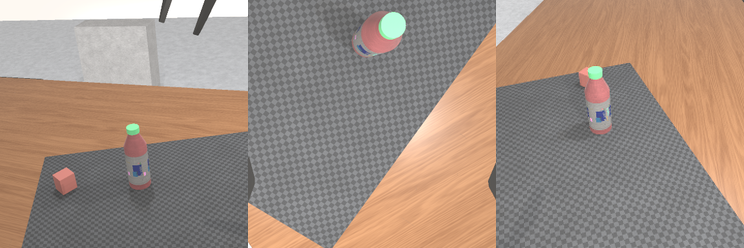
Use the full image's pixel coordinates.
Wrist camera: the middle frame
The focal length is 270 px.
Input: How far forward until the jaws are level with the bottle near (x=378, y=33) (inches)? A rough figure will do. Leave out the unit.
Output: 10
